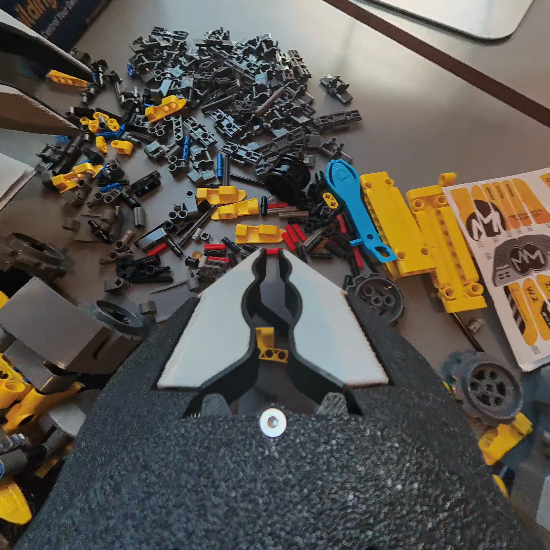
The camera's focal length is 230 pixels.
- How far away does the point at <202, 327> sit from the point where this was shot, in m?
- 0.081 m.
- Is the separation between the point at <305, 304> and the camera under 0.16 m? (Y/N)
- Y.
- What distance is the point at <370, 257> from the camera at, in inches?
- 6.8 in.
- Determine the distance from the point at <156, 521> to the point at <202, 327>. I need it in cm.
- 4.8 cm.
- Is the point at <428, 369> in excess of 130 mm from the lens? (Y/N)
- N.
